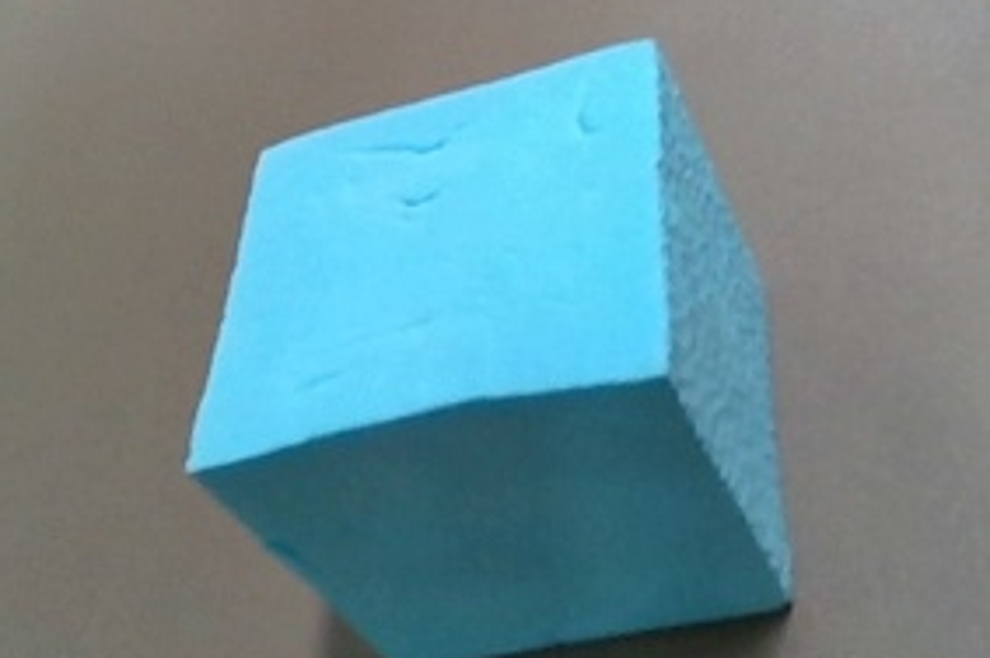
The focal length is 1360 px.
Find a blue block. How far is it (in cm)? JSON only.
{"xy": [505, 404], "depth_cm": 15.8}
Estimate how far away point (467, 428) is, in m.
0.161
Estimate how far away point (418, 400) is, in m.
0.160
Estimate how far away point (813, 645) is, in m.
0.187
